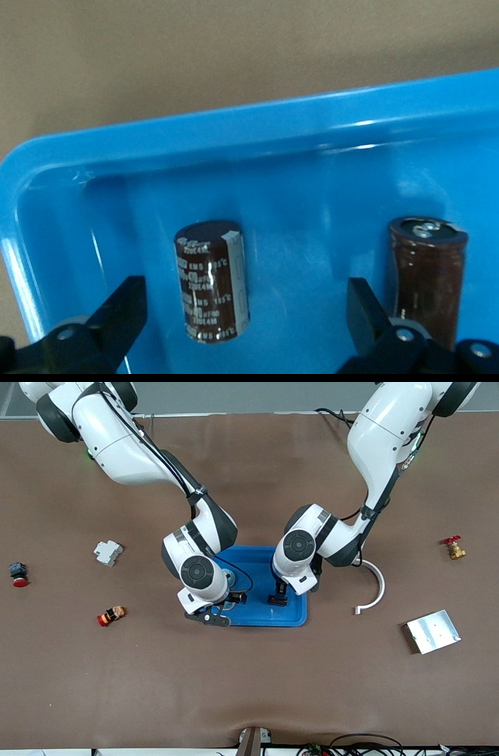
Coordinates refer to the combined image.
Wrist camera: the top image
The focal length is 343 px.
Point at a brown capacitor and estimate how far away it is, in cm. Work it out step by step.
Location: (211, 281)
Edges: (207, 221), (217, 342)
Apparent size = sqrt((217 - 207)^2 + (342 - 221)^2) = 121 px
Physical size: about 5.3 cm
Depth = focal length * physical size / apparent size = 343 * 5.3 / 121 = 15.0 cm
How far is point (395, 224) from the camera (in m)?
0.144
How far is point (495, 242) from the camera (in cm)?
15.0
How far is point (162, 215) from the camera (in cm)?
16.8
